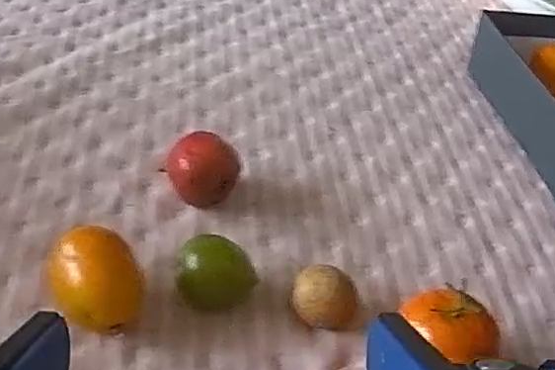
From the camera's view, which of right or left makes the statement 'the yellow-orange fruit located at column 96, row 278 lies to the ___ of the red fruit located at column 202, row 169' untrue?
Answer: Right
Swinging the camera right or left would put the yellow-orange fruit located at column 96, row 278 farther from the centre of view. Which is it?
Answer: Right
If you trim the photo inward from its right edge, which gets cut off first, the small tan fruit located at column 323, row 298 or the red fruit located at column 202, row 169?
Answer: The small tan fruit
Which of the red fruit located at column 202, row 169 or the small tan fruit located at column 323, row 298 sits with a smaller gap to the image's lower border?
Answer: The small tan fruit
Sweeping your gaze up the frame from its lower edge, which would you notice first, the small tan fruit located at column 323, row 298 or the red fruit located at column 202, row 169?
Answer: The small tan fruit
